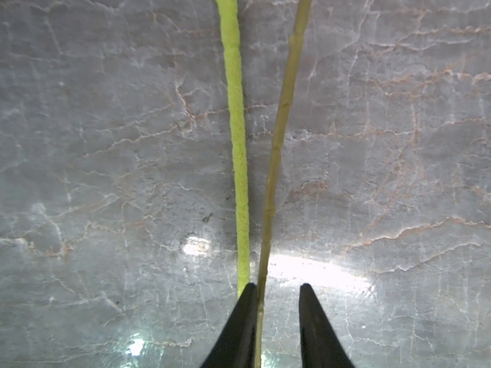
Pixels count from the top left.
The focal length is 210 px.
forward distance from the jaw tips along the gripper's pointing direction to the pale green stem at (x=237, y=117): 3.8 cm
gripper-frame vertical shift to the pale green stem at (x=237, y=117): up: 6.5 cm
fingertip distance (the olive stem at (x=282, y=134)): 7.0 cm
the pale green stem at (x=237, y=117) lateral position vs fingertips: left: 1.8 cm
